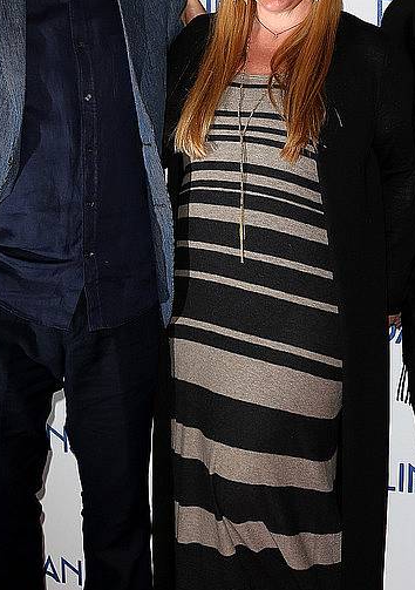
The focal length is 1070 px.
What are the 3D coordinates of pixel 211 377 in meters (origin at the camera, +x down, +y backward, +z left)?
(0.17, -2.21, -0.01)

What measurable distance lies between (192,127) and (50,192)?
0.31 meters

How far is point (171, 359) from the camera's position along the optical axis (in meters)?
2.29

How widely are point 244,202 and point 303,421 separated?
0.47 meters

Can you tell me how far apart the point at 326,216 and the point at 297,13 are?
0.41m

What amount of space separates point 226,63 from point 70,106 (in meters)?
0.32

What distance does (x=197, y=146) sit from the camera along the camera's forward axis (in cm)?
212

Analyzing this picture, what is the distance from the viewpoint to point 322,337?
215 cm

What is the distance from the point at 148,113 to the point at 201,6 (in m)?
0.40

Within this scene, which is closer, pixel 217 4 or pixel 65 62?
pixel 65 62

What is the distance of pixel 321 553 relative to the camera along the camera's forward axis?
92.2 inches

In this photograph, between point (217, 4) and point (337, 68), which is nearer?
point (337, 68)

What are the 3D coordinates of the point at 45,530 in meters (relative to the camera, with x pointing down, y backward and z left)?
(0.65, -2.97, 0.44)

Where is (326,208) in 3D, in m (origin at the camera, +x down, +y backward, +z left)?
(-0.17, -2.09, -0.23)

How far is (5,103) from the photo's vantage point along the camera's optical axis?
82.2 inches

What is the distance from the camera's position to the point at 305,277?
6.98ft

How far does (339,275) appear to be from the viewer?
2.11 metres

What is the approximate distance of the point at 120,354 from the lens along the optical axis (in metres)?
2.26

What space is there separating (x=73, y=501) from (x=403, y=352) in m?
1.06

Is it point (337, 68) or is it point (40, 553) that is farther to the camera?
point (40, 553)

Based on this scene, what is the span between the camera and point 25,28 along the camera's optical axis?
2094 millimetres
